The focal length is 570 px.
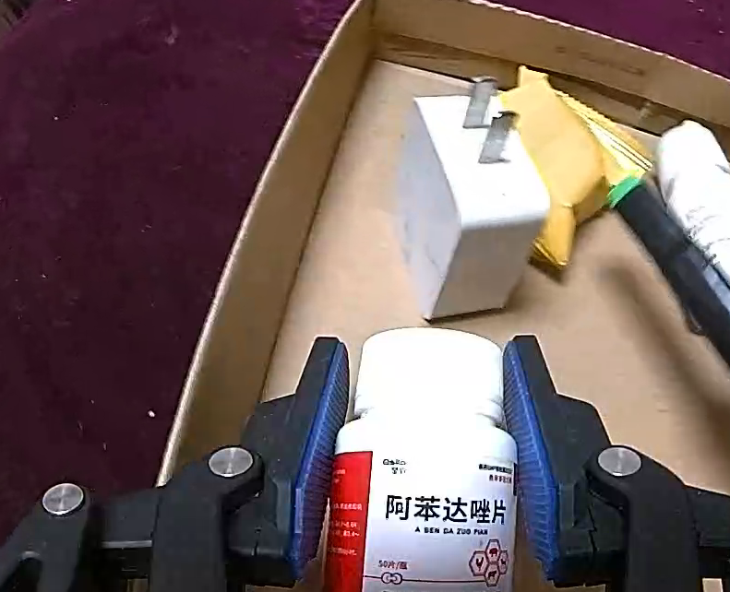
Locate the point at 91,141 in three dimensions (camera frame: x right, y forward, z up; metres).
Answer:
(-0.096, 0.175, 0.050)

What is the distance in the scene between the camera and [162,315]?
151mm

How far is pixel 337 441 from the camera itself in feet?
0.330

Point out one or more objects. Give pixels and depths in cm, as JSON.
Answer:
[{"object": "yellow packet", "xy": [569, 164], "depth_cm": 16.7}, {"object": "white charger plug", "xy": [464, 217], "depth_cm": 12.1}, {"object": "cardboard tray", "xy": [269, 224], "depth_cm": 14.0}, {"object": "white pill bottle", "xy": [419, 496], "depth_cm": 8.6}]

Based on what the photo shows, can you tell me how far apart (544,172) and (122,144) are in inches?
5.50

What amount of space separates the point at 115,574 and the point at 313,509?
0.033 meters

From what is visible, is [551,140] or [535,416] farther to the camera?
[551,140]

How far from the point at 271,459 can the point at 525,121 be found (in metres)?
0.134

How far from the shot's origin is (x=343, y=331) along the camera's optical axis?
15.8cm

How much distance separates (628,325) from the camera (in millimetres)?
169

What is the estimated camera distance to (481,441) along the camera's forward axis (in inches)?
3.63

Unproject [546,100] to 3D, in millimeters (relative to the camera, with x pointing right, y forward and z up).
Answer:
(62, 178, 66)

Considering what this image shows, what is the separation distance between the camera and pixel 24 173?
0.163 m

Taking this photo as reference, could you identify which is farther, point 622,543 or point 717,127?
point 717,127

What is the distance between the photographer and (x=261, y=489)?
0.081 meters

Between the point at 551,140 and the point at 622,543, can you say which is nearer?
the point at 622,543

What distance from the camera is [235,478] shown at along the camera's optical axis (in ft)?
0.262

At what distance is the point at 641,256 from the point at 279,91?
14.8 centimetres
